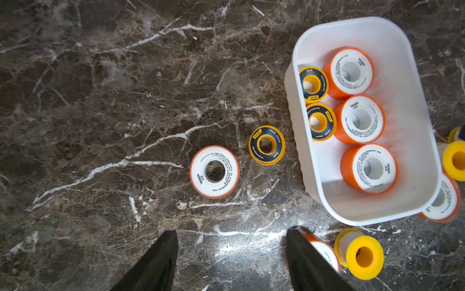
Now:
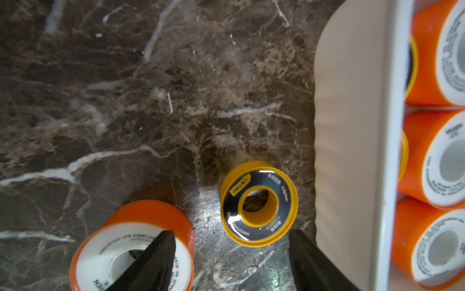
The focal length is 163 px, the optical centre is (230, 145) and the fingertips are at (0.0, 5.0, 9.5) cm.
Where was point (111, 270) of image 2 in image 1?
[204, 169]
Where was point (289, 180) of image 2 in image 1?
[279, 132]
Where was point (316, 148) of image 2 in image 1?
[291, 121]
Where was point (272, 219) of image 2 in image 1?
[273, 150]
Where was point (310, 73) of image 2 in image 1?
[284, 89]
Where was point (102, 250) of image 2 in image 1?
[201, 160]
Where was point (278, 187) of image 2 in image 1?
[274, 135]
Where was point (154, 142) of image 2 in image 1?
[219, 121]
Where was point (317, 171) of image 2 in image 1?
[294, 130]
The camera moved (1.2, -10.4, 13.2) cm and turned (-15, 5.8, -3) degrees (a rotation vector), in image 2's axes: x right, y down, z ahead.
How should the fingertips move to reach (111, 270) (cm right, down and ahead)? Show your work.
In image 1: (204, 169)
Lens distortion: small
Without the rotation = (204, 169) rotated by (15, -5.8, 3) degrees = (187, 124)
Disparity in y = 124 - 270 = -146 px
Pixels from centre = 124 - 145 = -21 px
Depth = (focal length * move down - pixels from centre * move ahead) / disparity = (163 * (-10.4) - (-21) * 13.2) / (-146) = (-1695.2 - (-277.2)) / (-146) = -1418 / (-146) = 9.7 cm
Right of the camera ≈ -7.1 cm
Down from the camera ≈ 7.0 cm
From the fingertips = (right, down, depth) - fingertips = (-7.1, 7.0, 9.7) - (0.0, 5.0, 9.5) = (-7.1, 2.0, 0.2) cm
Between the fingers? no
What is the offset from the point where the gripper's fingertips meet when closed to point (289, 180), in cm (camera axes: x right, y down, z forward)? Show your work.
In image 1: (279, 132)
Lens distortion: small
Without the rotation = (279, 132) rotated by (15, -5.8, 3) degrees = (265, 90)
Disparity in y = 90 - 180 = -90 px
Pixels from centre = 90 - 145 = -55 px
Depth = (focal length * move down - pixels from centre * move ahead) / disparity = (163 * (-10.4) - (-55) * 13.2) / (-90) = (-1695.2 - (-726)) / (-90) = -969.2 / (-90) = 10.8 cm
Right of the camera = (x - centre x) * depth / focal length = (289 - 230) * 10.8 / 163 = 3.9 cm
Down from the camera = (y - centre y) * depth / focal length = (180 - 145) * 10.8 / 163 = 2.3 cm
From the fingertips = (right, down, depth) - fingertips = (3.9, 2.3, 10.8) - (0.0, 5.0, 9.5) = (3.9, -2.7, 1.3) cm
Between the fingers? no
